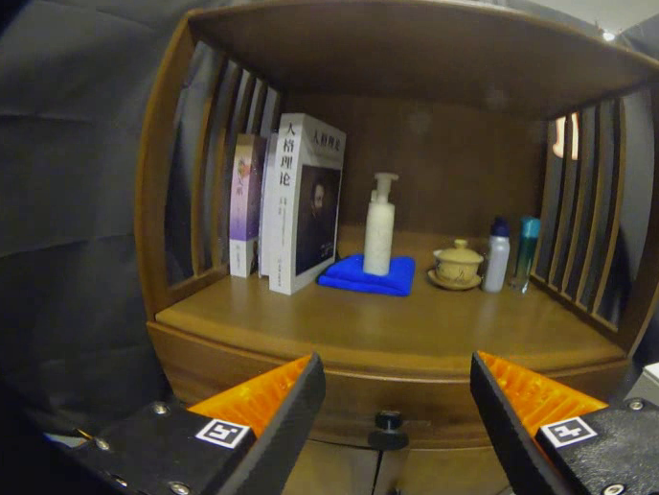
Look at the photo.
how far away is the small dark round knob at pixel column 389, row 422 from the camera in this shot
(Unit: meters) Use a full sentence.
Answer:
The camera is separated from the small dark round knob at pixel column 389, row 422 by 0.250 meters.
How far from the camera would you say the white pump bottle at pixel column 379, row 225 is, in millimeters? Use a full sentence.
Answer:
In this image, the depth of the white pump bottle at pixel column 379, row 225 is roughly 476 millimeters.
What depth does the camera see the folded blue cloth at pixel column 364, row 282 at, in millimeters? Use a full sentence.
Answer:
The z-distance from the camera to the folded blue cloth at pixel column 364, row 282 is 451 millimeters.
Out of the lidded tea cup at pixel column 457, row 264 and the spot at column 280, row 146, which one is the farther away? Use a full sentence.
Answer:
Ranking the lidded tea cup at pixel column 457, row 264 and the spot at column 280, row 146 by depth, the farther comes out as the lidded tea cup at pixel column 457, row 264.
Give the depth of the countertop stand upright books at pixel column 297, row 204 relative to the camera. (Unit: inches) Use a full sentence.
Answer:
The distance between the lens and the countertop stand upright books at pixel column 297, row 204 is 15.8 inches.
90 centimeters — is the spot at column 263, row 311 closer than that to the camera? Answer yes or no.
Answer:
Yes.
